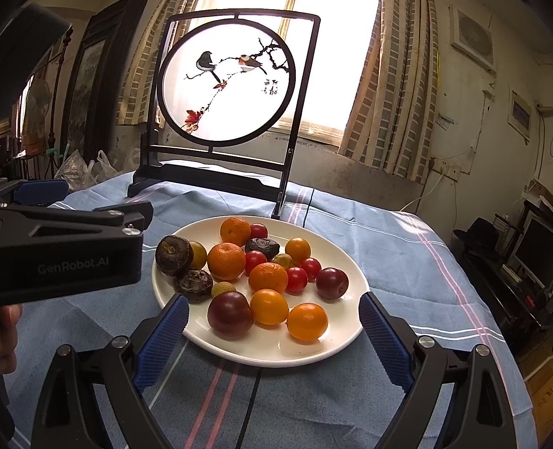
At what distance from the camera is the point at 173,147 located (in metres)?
0.458

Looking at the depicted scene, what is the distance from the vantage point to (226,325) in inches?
6.87

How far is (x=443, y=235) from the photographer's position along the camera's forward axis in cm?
103.2

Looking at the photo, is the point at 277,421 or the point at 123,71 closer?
the point at 277,421

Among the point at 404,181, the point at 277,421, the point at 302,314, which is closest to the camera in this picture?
the point at 277,421

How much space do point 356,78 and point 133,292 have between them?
4.052ft

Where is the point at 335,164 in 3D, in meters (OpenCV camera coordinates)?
(0.298, -0.304, 1.090)

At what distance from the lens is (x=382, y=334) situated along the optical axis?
0.274ft

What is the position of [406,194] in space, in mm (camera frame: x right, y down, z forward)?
(678, -161, 1044)

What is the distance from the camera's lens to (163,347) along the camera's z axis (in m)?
0.078

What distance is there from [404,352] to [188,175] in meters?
0.509

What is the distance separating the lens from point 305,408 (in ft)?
0.440

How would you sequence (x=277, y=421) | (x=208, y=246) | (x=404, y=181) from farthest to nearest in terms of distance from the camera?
(x=404, y=181) > (x=208, y=246) > (x=277, y=421)

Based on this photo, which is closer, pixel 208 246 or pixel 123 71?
pixel 208 246

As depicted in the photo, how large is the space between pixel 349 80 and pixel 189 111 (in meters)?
0.909

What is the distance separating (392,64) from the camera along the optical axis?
2.288 feet

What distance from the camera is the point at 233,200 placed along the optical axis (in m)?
0.509

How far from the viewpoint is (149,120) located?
1.429 feet

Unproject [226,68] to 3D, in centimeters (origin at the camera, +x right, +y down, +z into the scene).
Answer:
(-10.2, -32.4, 38.0)

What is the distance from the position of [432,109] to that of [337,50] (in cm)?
55.8

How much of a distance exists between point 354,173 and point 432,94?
0.584 m

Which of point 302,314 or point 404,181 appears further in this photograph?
point 404,181

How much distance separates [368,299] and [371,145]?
0.901 meters
